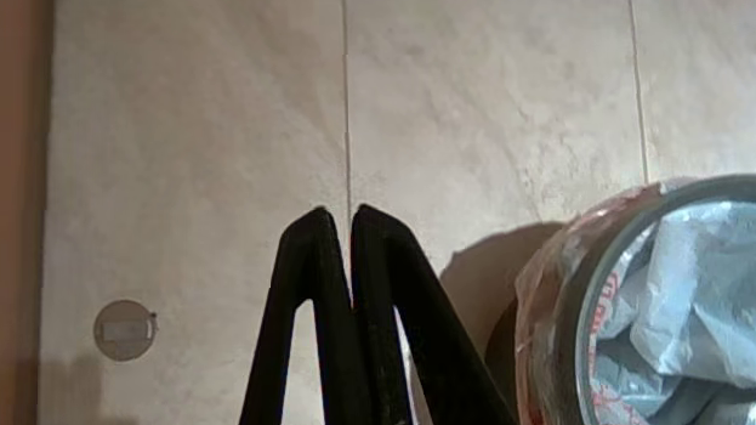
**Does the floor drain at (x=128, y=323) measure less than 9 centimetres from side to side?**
Yes.

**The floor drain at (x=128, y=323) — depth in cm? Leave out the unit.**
78.2

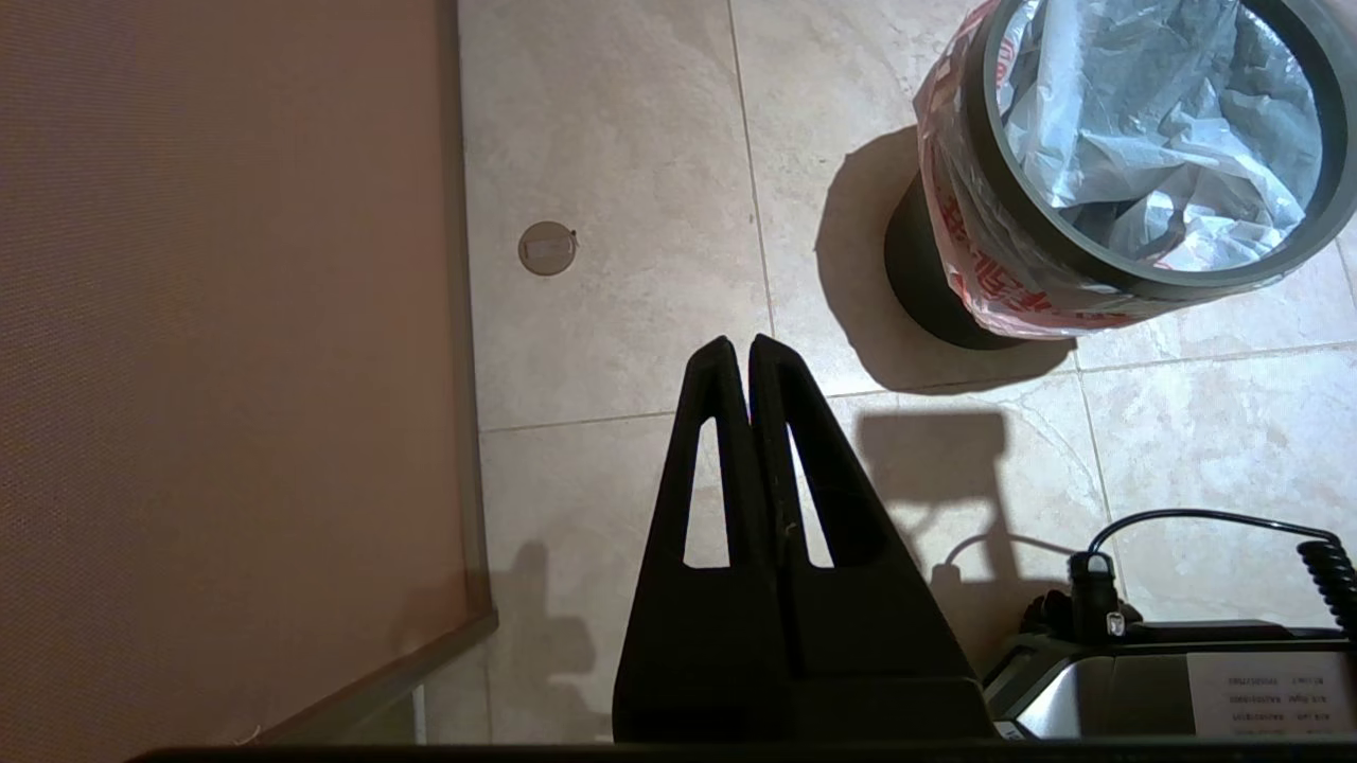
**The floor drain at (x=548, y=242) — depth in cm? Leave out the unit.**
72.3

